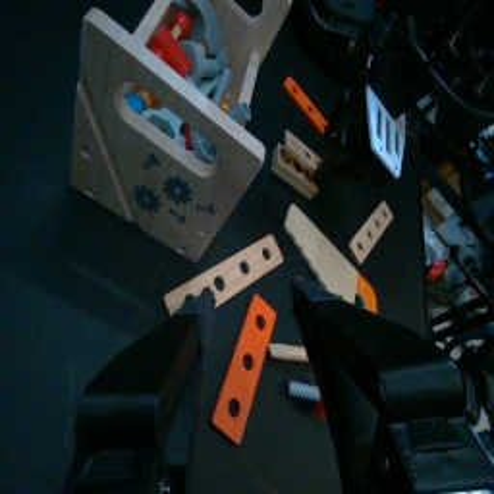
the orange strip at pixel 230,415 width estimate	3.1 cm
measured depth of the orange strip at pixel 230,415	26.7 cm
